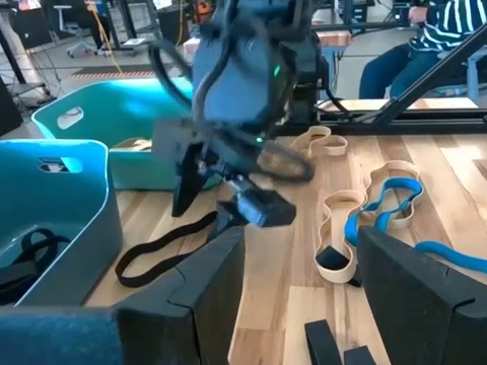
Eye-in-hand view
Q: The teal basket at (30, 184) within 80 cm of the fingers' ends? True or false?
A: True
